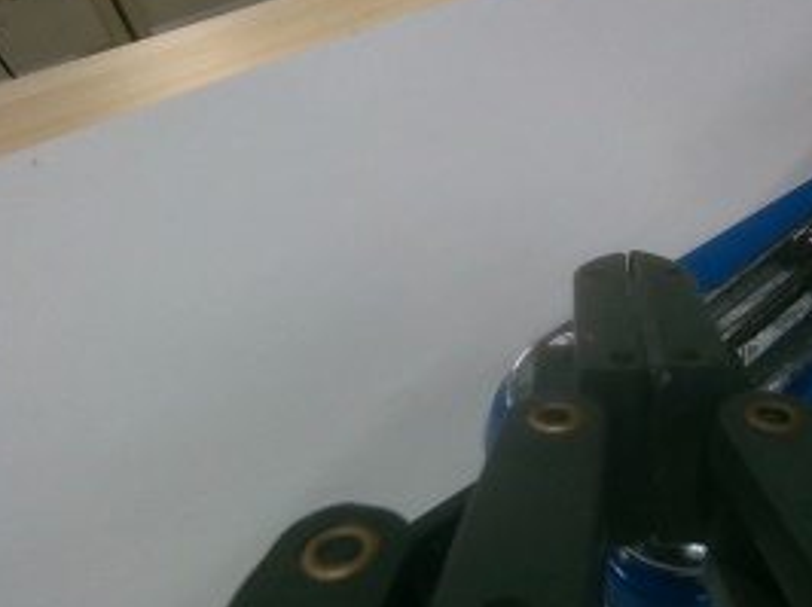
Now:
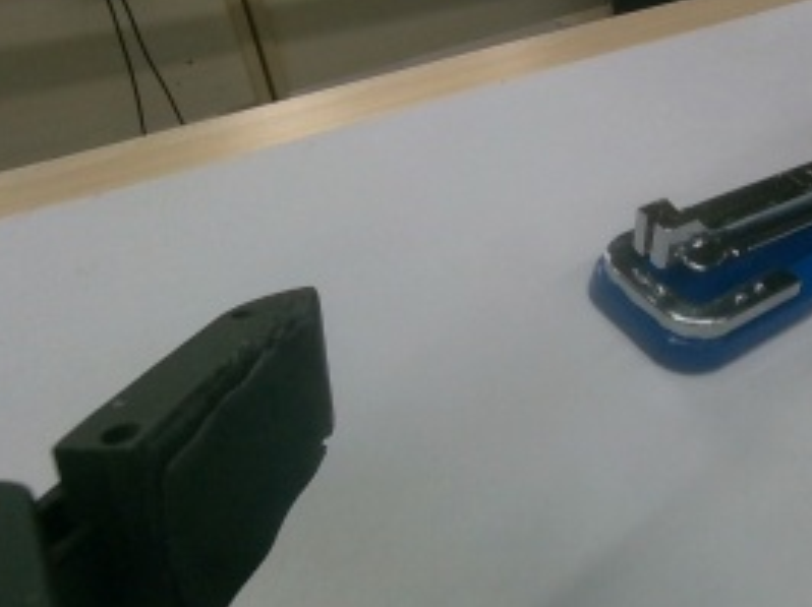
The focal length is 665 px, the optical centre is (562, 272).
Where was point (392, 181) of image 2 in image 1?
[162, 227]
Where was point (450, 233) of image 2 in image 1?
[249, 330]
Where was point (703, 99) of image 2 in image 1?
[648, 46]
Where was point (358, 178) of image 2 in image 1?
[105, 225]
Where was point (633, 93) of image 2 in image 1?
[546, 41]
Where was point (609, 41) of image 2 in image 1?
out of view
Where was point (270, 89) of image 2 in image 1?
[126, 27]
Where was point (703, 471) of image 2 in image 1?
out of view
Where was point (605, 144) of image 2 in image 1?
[508, 134]
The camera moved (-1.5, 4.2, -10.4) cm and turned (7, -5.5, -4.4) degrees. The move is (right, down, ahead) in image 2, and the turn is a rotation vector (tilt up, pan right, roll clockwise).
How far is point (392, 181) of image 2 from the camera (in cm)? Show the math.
Match in image 1: (162, 227)
Lens distortion: small
Without the rotation = (162, 227) rotated by (-7, 5.5, 4.4) degrees = (247, 282)
Disparity in x = 247 − 392 = -145 px
Pixels from centre = 247 − 562 = -315 px
Depth = (focal length × move right − pixels from centre × move ahead) / disparity = (665 × (-1.5) − (-315) × (-10.4)) / (-145) = (-997.5 − 3276) / (-145) = -4273.5 / (-145) = 29.5 cm
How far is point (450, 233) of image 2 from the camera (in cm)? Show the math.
Match in image 1: (249, 330)
Lens distortion: small
Without the rotation = (249, 330) rotated by (-7, 5.5, 4.4) degrees = (313, 388)
Disparity in y = 388 − 233 = 155 px
Pixels from centre = 388 − 272 = 116 px
Depth = (focal length × move down − pixels from centre × move ahead) / disparity = (665 × 4.2 − 116 × (-10.4)) / 155 = (2793 − (-1206.4)) / 155 = 3999.4 / 155 = 25.8 cm
